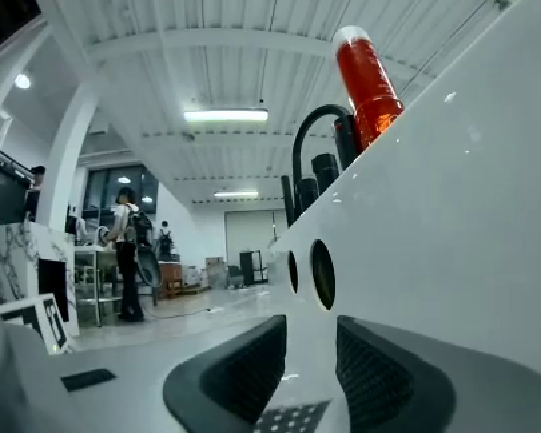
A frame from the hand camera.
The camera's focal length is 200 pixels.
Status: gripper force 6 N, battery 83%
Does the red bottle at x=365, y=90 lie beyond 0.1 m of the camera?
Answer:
Yes.
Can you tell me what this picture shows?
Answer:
It shows a tilted view of a bright indoor workspace with a white panel and a red cylinder with a pale top nearby, two dark gripper fingers at the bottom, and people in the background.
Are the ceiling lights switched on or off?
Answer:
The ceiling lights are switched on.
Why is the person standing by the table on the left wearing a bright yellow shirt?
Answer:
The shirt is actually white.
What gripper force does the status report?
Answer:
6 N
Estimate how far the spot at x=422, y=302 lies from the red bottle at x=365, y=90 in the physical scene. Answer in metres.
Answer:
About 0.21 m.
